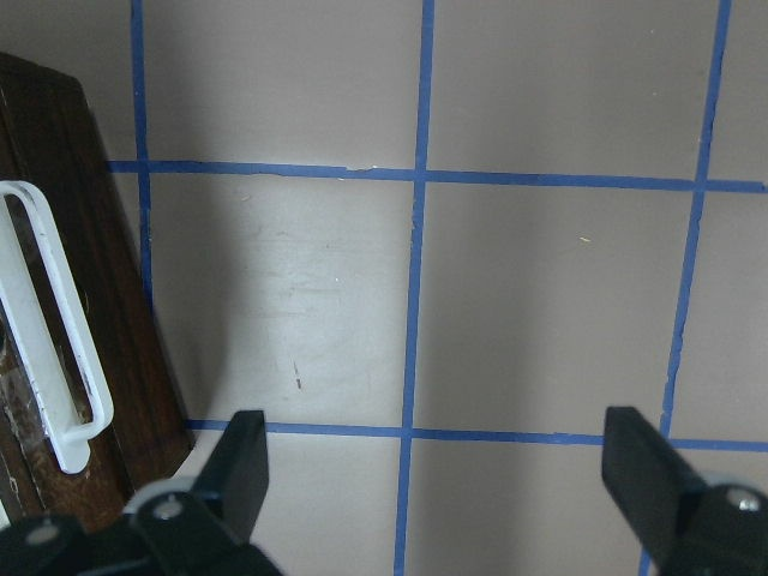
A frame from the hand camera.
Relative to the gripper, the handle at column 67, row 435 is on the left.
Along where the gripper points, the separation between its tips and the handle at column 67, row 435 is 159 mm.
